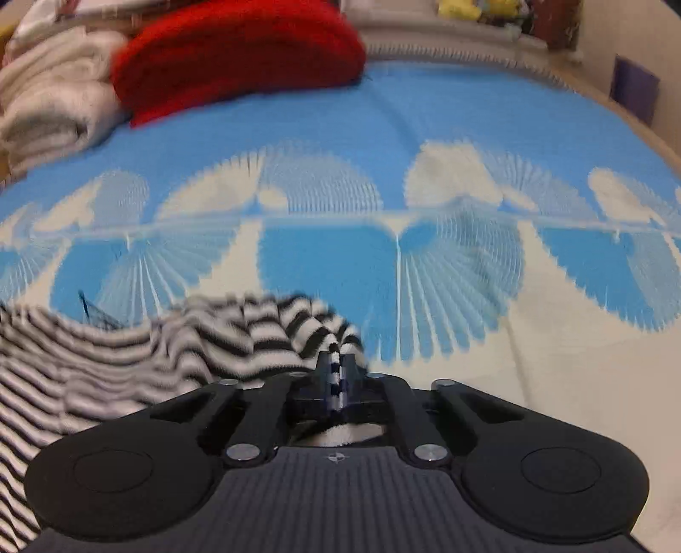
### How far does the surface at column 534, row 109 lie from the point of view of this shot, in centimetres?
52.8 cm

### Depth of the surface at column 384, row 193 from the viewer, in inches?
13.0 in

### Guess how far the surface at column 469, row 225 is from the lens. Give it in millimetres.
292 mm

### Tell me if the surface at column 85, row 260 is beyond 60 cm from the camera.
no

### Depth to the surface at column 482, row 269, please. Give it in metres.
0.256 m

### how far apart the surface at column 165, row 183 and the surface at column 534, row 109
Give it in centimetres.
73.7 cm

